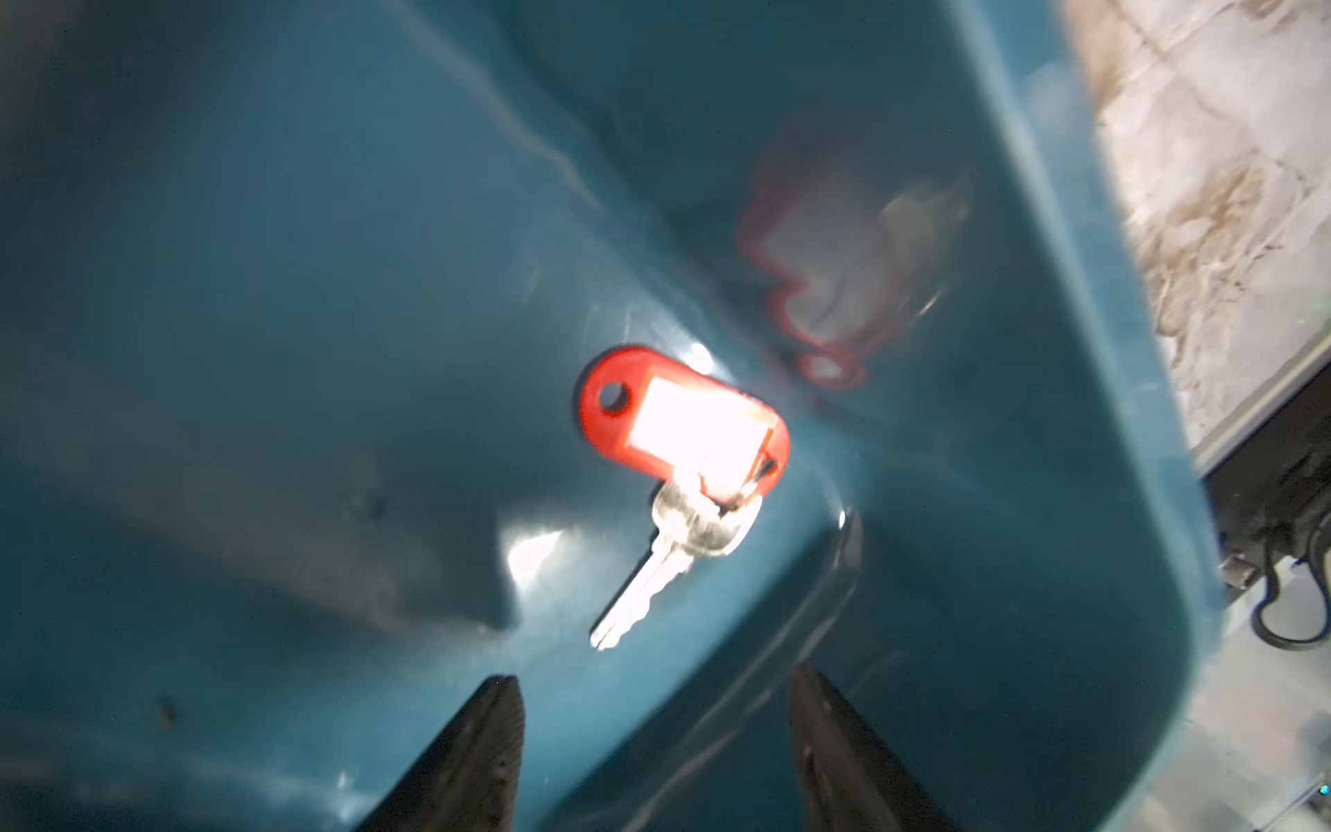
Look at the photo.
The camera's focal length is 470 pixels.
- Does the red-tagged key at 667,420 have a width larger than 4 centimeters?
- no
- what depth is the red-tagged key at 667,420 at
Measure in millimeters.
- 93 millimeters
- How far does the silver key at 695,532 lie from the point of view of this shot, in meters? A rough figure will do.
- 0.11 meters
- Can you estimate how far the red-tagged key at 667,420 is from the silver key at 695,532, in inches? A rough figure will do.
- 1 inch
